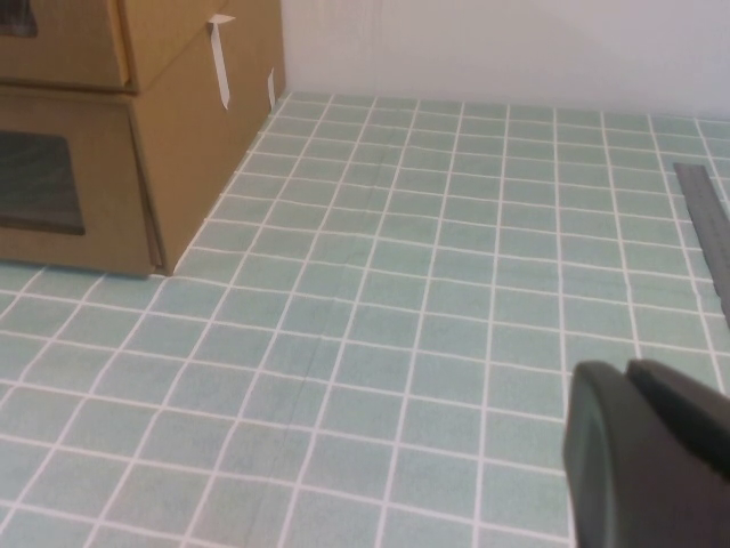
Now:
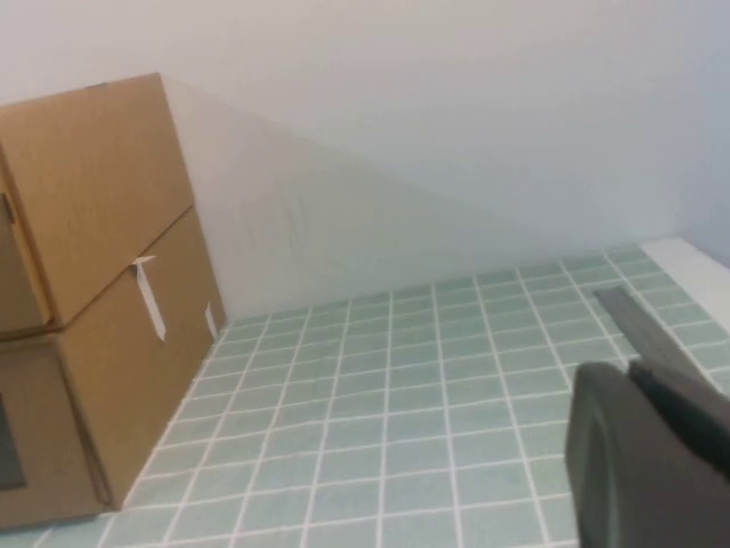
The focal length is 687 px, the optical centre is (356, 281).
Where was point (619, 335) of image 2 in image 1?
[688, 222]
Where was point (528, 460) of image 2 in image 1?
[565, 333]
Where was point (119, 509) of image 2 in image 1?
[170, 274]
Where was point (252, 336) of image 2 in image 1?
[311, 116]
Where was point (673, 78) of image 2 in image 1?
out of view
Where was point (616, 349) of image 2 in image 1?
[680, 237]
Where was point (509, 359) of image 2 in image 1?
[570, 218]
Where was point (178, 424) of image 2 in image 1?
[229, 198]
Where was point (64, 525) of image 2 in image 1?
[115, 276]
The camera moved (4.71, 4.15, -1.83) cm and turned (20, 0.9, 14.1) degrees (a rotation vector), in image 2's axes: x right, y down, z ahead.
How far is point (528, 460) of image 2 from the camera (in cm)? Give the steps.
Same point in image 1: (565, 333)
Lens distortion: small
Corrected for the turn = (565, 333) rotated by (-20, -0.9, -14.1) degrees = (607, 530)
Parallax in x = 607 − 528 = 79 px
Pixels from centre = 607 − 356 = 251 px
Depth = (focal length × move right − pixels from centre × move ahead) / parallax = (687 × 4.71 − 251 × (-1.83)) / 79 = (3235.77 − (-459.33)) / 79 = 3695.1 / 79 = 46.8 cm
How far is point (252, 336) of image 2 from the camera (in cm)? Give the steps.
Same point in image 1: (311, 116)
Lens distortion: small
Corrected for the turn = (311, 116) rotated by (-20, -0.9, -14.1) degrees = (292, 374)
Parallax in x = 292 − 252 = 40 px
Pixels from centre = 292 − 356 = -64 px
Depth = (focal length × move right − pixels from centre × move ahead) / parallax = (687 × 4.71 − (-64) × (-1.83)) / 40 = (3235.77 − 117.12) / 40 = 3118.65 / 40 = 78.0 cm
